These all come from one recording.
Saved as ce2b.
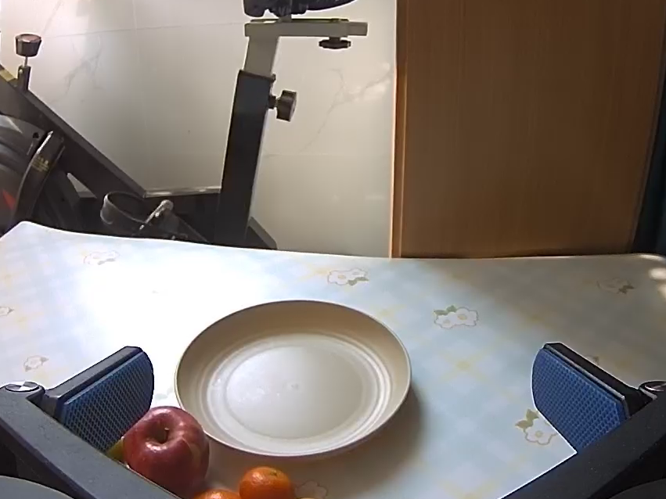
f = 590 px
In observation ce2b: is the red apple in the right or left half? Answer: Left.
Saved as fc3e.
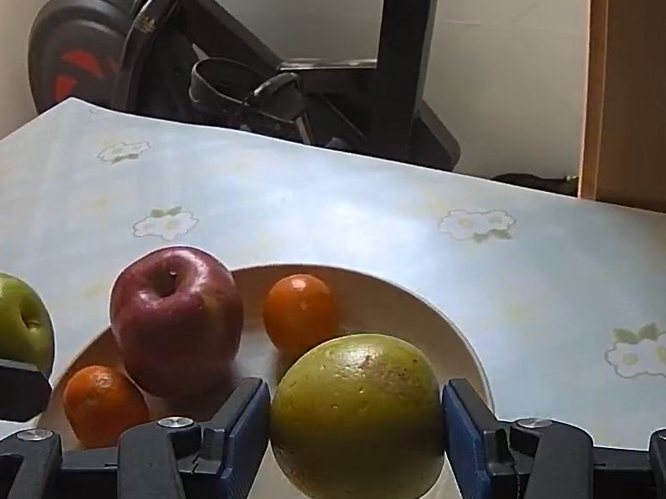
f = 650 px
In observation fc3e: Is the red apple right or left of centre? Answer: Left.
